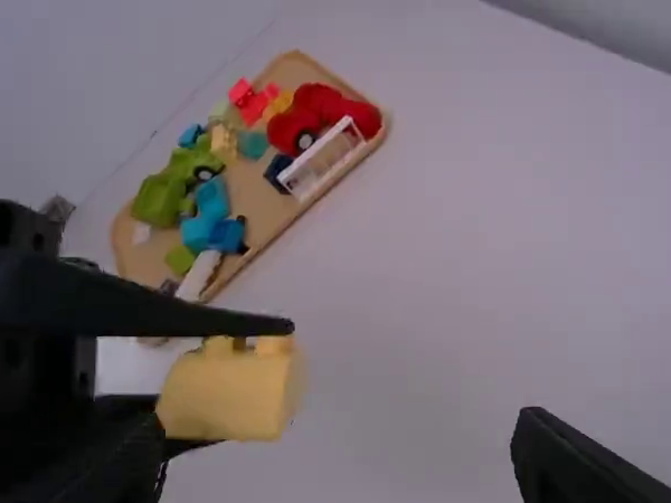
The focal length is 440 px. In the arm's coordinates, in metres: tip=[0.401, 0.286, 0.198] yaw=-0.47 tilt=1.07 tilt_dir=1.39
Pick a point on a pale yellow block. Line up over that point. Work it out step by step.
Pale yellow block: pixel (227, 390)
Spot straight below the gripper: (517, 499)
Offset right in the picture ≈ -0.028 m
Offset up in the picture ≈ 0.013 m
Picture right, in the arm's axes = (cos(yaw), sin(yaw)) = (cos(-0.47), sin(-0.47)) = (0.892, -0.453)
Picture up, in the arm's axes = (-sin(yaw), cos(yaw)) = (0.453, 0.892)
Move = offset right * picture right + offset up * picture up = -0.028 * (0.892, -0.453) + 0.013 * (0.453, 0.892) = (-0.019, 0.024) m
New position = tip + move = (0.401, 0.286) + (-0.019, 0.024) = (0.382, 0.310) m
Length of the move = sqrt((-0.019)^2 + 0.024^2) = 0.031 m
Lined up to begin with (within 0.02 m)? 0.031 >= 0.02, so no
